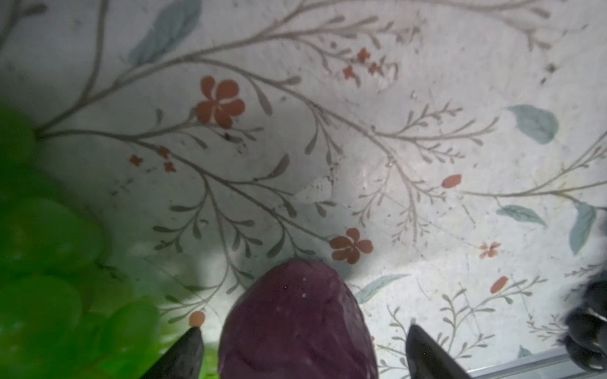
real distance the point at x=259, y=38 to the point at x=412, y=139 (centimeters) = 6.1
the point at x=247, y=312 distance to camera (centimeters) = 7.8
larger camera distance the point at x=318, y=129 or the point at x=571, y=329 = point at x=571, y=329
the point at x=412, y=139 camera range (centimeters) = 9.2
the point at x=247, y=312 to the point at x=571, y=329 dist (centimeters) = 19.5
